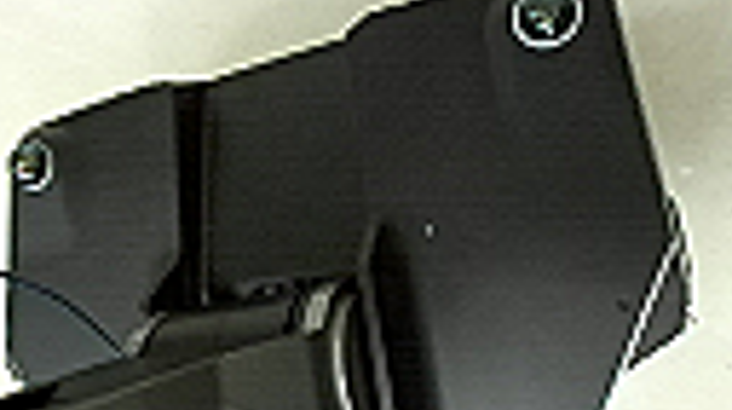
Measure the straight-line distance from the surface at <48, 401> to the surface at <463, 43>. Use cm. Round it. 37 centimetres
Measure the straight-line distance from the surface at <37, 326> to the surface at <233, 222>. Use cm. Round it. 23 centimetres
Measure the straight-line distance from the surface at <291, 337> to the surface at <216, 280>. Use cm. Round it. 22 centimetres
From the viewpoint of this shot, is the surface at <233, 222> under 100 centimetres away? Yes
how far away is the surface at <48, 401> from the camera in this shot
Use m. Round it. 0.26 metres
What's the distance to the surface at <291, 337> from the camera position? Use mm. 321 millimetres
